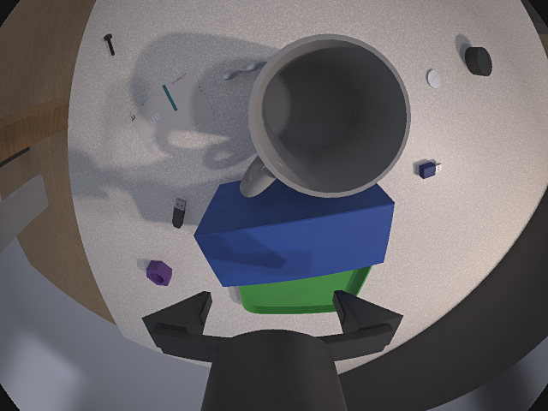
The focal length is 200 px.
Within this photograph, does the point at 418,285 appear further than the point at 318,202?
Yes

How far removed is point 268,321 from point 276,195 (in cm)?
31.5

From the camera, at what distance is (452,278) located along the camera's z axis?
323mm

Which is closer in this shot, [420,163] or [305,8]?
[305,8]

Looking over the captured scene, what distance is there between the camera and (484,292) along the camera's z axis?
33.8 cm

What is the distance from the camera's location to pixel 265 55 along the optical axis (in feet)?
0.467

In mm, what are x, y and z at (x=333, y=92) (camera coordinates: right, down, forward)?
(53, -100, 156)

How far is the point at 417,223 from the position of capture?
9.26 inches

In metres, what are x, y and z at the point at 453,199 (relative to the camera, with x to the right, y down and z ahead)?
(0.261, -0.008, 0.215)

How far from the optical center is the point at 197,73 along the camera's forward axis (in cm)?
14.9

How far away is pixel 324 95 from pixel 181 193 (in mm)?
179

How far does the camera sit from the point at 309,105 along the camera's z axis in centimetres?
16.3

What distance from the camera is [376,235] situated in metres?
0.134

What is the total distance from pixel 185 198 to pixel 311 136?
0.496 ft

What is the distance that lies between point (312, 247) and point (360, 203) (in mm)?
45

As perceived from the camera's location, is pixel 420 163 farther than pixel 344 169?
Yes

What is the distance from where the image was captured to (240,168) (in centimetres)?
19.9
